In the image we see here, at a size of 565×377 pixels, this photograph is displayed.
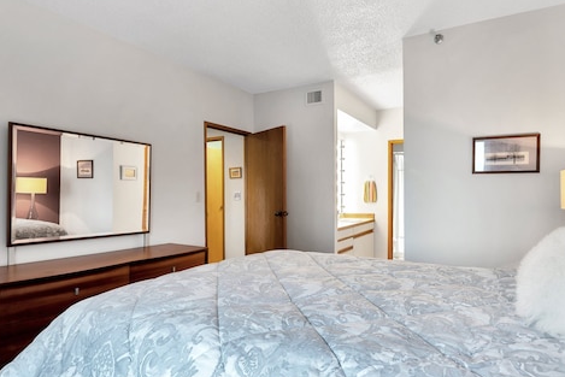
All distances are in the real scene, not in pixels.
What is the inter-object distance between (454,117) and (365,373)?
271 cm

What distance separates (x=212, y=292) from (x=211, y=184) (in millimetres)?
4262

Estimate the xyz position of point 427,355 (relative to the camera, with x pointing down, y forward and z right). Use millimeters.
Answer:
(397, 841, 344)

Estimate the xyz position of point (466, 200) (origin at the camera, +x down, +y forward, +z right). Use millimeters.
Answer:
(98, 2910, 1527)

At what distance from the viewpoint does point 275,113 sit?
4691 millimetres

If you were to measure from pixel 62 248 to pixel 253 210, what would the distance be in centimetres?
237

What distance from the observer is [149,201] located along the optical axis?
339 centimetres

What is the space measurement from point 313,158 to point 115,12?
2552 mm

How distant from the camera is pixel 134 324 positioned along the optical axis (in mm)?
1136

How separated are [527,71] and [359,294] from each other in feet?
8.07

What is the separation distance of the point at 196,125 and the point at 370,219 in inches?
125

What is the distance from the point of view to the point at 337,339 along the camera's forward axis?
945mm

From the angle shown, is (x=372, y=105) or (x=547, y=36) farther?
(x=372, y=105)

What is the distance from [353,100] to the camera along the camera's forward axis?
16.0ft

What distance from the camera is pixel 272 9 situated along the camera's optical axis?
2.62 m

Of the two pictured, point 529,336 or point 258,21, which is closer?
point 529,336

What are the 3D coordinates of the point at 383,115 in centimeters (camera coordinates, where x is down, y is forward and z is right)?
(-121, 578, 166)

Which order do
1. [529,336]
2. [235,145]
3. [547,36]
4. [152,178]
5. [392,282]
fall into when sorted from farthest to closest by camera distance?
[235,145]
[152,178]
[547,36]
[392,282]
[529,336]

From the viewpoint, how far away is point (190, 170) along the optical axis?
3.85 meters

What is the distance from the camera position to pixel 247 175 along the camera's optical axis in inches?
189

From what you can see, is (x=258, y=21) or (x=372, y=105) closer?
(x=258, y=21)

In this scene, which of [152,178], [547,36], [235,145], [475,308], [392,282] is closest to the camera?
[475,308]

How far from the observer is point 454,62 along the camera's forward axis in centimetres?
297
